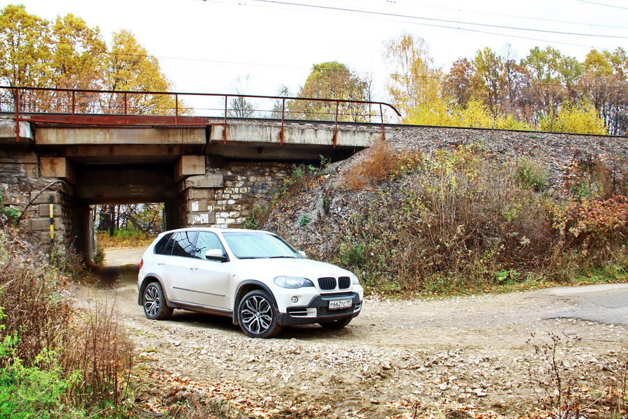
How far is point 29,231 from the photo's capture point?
46.1ft

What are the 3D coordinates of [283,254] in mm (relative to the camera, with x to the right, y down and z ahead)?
(-495, 733, 7895)

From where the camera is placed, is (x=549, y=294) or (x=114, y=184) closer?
(x=549, y=294)

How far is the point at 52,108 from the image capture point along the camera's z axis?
95.0 ft

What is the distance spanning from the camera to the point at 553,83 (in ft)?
138

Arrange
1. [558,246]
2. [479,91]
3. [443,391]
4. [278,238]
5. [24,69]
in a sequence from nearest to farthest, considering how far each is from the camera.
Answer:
[443,391]
[278,238]
[558,246]
[24,69]
[479,91]

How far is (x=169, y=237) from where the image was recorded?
28.9 feet

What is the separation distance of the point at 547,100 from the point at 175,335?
1643 inches

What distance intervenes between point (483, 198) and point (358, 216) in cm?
332

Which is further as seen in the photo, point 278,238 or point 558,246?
point 558,246

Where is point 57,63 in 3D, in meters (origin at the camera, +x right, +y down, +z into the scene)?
(-15.47, -8.77, 29.22)

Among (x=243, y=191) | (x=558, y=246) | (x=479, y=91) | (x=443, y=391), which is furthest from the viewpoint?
(x=479, y=91)

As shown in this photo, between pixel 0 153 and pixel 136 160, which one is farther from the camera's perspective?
pixel 136 160

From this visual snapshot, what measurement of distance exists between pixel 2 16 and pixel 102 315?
30283 mm

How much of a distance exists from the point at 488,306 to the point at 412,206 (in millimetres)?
4082

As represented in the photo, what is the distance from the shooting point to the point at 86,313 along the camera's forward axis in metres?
6.70

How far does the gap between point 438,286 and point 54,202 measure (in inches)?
441

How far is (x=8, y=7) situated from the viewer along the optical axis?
28594 mm

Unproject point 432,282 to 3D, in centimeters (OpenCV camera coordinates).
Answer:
(280, 173, 1147)

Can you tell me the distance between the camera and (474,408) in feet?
14.0

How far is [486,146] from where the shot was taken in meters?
16.3

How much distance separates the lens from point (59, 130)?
14094 mm

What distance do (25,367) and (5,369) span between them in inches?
6.4
